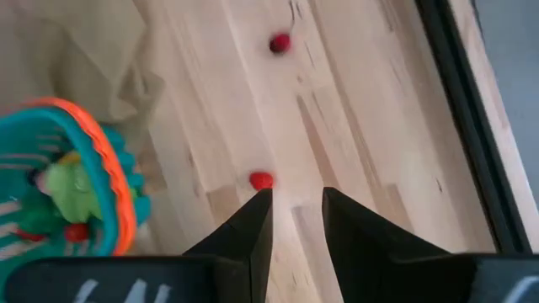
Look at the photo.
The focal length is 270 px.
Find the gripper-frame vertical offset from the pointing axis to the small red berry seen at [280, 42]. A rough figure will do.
0.06 m up
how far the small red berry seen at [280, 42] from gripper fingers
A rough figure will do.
about 0.22 m
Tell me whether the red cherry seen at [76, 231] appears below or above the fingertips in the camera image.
below
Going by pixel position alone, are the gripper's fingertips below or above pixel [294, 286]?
above
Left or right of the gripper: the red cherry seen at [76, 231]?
left
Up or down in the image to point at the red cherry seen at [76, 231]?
down
